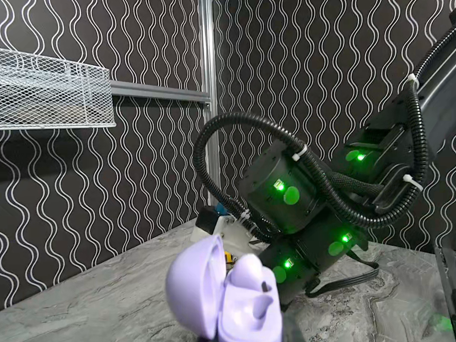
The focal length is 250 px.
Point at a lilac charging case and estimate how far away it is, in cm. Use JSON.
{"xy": [248, 327], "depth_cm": 7.8}
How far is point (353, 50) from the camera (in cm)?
65.9
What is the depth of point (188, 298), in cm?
7.8
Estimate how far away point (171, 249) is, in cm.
68.6
